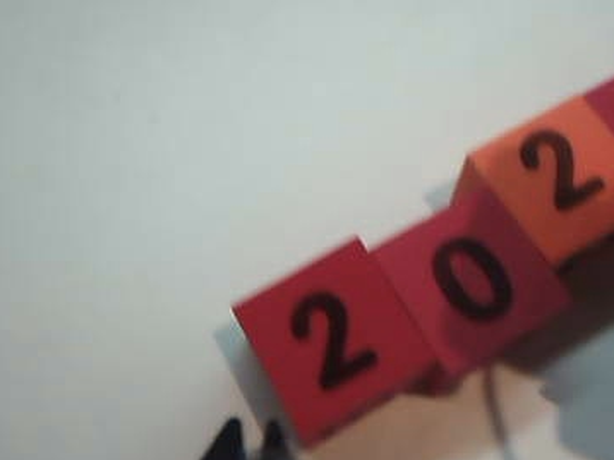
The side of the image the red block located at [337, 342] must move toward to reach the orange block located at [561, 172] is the right.
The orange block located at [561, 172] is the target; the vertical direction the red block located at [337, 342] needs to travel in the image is up.
